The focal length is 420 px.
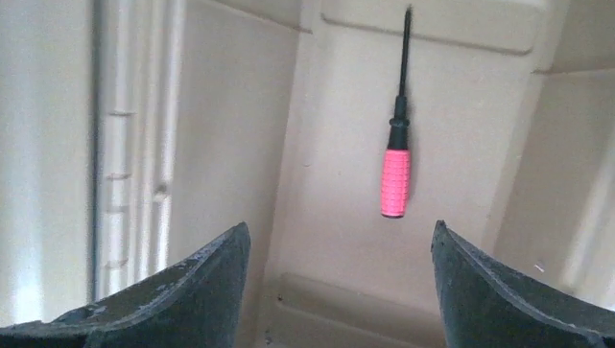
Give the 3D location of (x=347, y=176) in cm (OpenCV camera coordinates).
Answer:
(3.6, 0.3, 36.0)

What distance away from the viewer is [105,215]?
0.217m

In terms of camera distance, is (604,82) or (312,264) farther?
(312,264)

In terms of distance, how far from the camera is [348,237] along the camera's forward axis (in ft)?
1.211

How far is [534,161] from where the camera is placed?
0.906ft

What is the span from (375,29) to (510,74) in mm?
111

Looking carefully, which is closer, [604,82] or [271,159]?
[604,82]

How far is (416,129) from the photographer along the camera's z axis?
0.333m

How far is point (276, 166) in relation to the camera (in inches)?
14.36

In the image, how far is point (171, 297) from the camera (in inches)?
3.37

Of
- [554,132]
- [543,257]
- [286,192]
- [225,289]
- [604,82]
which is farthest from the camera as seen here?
[286,192]

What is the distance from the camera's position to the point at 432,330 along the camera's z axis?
1.179 ft

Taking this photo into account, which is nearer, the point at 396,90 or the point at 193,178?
the point at 193,178

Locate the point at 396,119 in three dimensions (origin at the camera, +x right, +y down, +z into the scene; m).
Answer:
(0.072, -0.044, 0.327)

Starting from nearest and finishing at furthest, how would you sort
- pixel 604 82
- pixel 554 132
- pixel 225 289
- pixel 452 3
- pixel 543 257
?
pixel 225 289, pixel 604 82, pixel 543 257, pixel 554 132, pixel 452 3

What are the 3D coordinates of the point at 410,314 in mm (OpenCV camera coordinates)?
(93, 128, 363)

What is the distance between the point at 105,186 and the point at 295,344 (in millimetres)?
267

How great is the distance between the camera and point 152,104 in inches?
8.29

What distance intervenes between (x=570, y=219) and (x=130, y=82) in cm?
22.5

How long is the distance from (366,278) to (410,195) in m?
0.088

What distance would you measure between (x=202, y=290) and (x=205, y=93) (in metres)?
0.166

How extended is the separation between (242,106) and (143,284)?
0.206m

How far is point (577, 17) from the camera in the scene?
25.7cm
